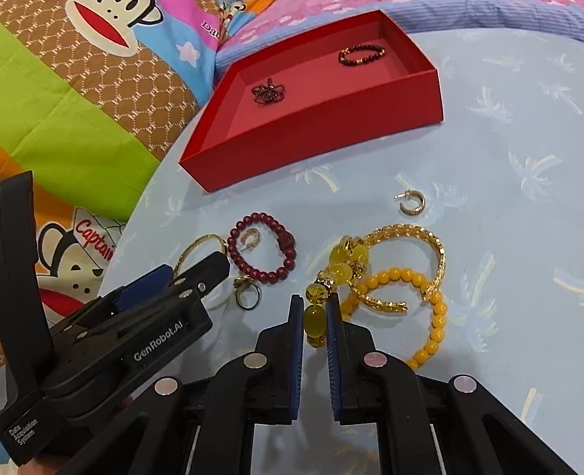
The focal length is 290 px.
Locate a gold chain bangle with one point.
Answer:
(435, 244)

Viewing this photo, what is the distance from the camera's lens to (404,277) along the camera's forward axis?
0.16m

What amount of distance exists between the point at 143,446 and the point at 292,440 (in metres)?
0.12

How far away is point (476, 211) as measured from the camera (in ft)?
0.51

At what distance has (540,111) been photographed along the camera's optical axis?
161 mm

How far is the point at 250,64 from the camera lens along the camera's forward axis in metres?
0.39

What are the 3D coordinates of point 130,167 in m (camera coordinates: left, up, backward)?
(0.242, 0.102, -0.374)

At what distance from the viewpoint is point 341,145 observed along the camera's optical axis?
234 mm

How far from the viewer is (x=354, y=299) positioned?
0.534ft

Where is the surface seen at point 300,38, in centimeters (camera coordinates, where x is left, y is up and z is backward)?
(-0.7, 28.7, -34.7)

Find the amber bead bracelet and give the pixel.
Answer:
[337,267]

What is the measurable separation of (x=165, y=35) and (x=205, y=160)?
359 millimetres

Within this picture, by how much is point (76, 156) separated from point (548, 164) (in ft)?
1.69

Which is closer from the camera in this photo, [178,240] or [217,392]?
[217,392]

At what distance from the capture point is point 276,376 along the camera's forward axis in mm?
76

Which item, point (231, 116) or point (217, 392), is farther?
point (231, 116)

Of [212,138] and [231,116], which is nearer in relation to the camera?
[212,138]

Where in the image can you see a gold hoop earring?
(411, 202)

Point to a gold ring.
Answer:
[247, 295]

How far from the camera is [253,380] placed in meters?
0.07

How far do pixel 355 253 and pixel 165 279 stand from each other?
0.497 feet

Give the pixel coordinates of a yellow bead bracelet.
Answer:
(435, 316)
